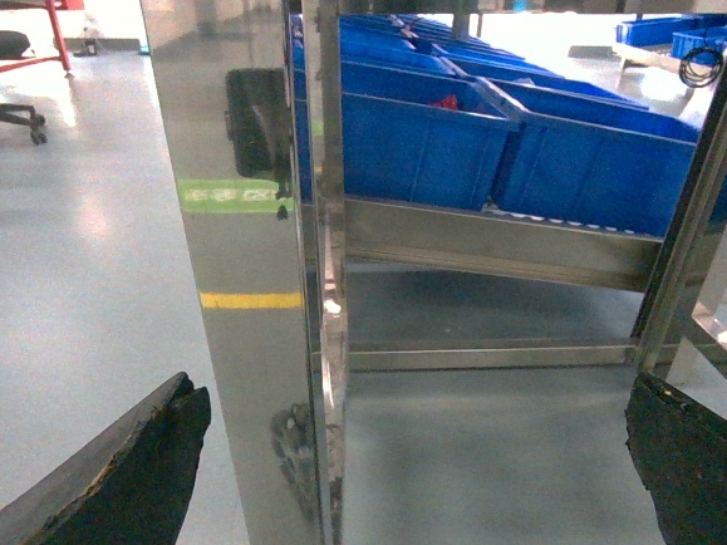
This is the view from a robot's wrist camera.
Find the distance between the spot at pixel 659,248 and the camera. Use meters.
I'd estimate 0.851 meters.
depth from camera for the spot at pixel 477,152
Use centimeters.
81.6 centimeters from the camera.
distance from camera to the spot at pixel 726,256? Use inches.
Somewhere near 28.6 inches.
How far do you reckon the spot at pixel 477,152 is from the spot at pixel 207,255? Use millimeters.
Approximately 721 millimeters.
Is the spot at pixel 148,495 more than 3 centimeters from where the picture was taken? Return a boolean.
true
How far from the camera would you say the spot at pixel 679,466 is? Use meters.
0.084 meters from the camera.
